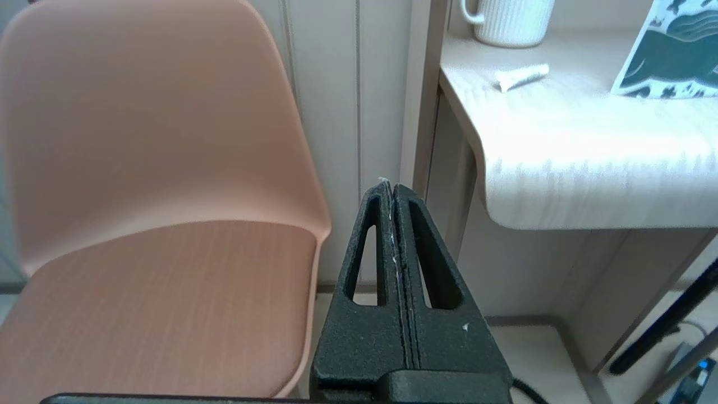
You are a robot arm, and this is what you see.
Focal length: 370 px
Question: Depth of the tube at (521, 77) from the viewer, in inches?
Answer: 14.8

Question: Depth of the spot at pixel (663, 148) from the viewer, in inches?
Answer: 11.4

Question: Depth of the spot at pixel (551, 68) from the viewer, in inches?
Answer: 16.2

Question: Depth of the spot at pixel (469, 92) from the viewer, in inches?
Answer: 14.4

